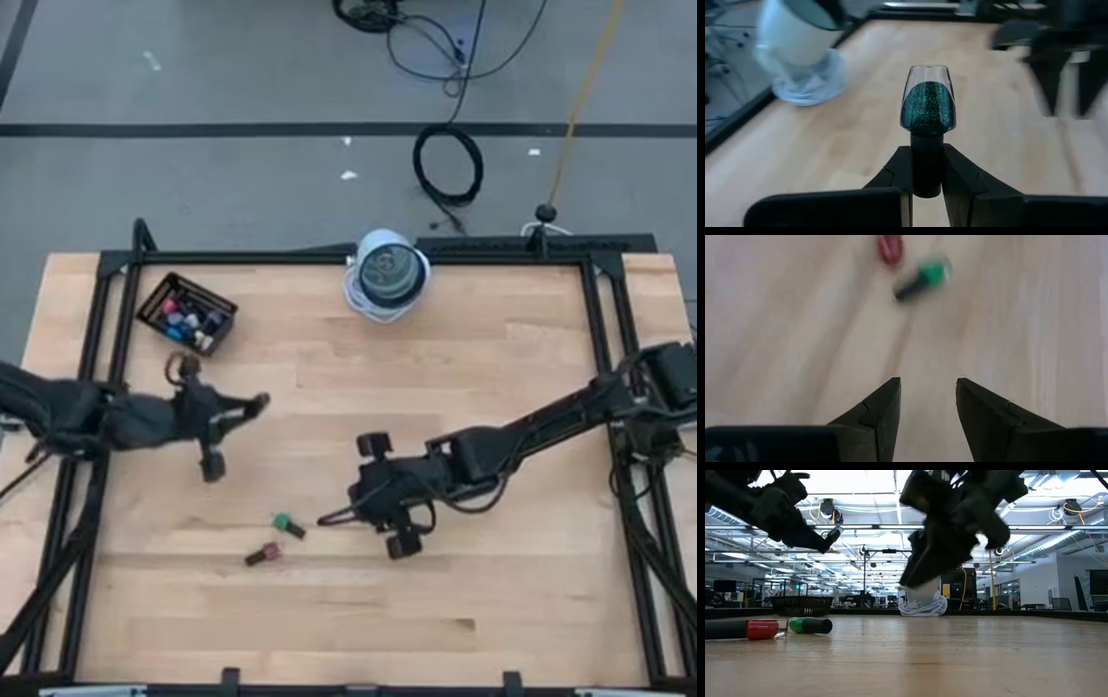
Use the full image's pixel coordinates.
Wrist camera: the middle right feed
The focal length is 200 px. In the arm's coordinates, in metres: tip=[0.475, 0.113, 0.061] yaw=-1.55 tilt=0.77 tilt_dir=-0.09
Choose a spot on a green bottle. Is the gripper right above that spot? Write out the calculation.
Green bottle: pixel (922, 276)
Going straight down, the gripper lands at: (914, 400)
Offset right in the picture: about 0.004 m
Offset up in the picture: about 0.105 m
Picture right, in the arm's axes = (cos(yaw), sin(yaw)) = (cos(-1.55), sin(-1.55)) = (0.021, -1.000)
Picture up, in the arm's axes = (-sin(yaw), cos(yaw)) = (1.000, 0.021)
Move = offset right * picture right + offset up * picture up = 0.004 * (0.021, -1.000) + 0.105 * (1.000, 0.021) = (0.105, -0.002) m
New position = tip + move = (0.475, 0.113) + (0.105, -0.002) = (0.580, 0.111) m
Distance to move = sqrt(0.105^2 + (-0.002)^2) = 0.105 m
Lined up (within 0.02 m)? 0.105 >= 0.02, so no
